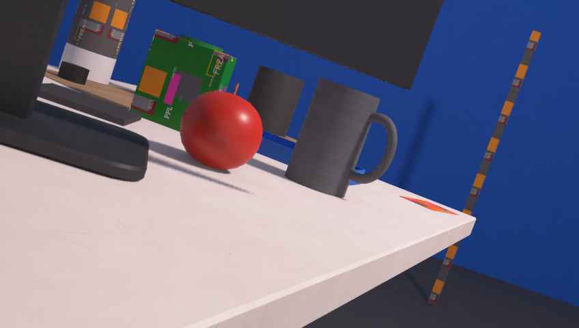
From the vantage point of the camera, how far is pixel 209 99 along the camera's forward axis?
581 mm

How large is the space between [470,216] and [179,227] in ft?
2.455

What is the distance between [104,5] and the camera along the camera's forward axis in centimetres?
100.8

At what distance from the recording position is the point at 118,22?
1025 mm

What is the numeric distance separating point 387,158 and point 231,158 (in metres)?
0.183

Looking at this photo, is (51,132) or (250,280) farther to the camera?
(51,132)

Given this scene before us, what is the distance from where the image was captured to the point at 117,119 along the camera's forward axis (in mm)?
663

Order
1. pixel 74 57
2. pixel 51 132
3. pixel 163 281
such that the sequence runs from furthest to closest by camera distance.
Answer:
pixel 74 57, pixel 51 132, pixel 163 281

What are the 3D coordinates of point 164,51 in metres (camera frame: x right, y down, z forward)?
(-0.140, -0.126, 0.783)

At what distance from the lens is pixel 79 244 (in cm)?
27.7

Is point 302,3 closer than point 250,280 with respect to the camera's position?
No

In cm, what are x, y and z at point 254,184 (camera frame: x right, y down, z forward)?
(-3.0, 1.8, 59.3)

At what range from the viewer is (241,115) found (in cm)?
57.7

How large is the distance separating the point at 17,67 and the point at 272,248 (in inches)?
8.10

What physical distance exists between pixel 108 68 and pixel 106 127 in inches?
20.54

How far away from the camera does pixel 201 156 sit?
0.582m

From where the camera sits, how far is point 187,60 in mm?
779
